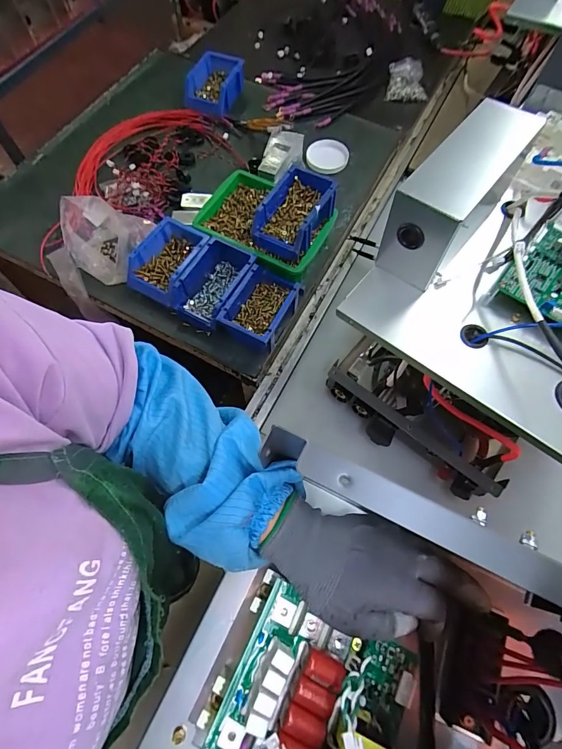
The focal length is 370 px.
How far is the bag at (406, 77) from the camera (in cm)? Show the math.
Edge pixels: (407, 57), (407, 102)
Physical size ~ 12.8 cm
Apparent size = 102 - 57 = 45 px
Distance = focal length * physical size / apparent size = 370 * 12.8 / 45 = 105.2 cm
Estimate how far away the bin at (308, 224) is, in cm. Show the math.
Edge pixels: (320, 175), (266, 252)
Physical size ~ 18.0 cm
Apparent size = sqrt((320 - 266)**2 + (252 - 175)**2) = 94 px
Distance = focal length * physical size / apparent size = 370 * 18.0 / 94 = 70.9 cm
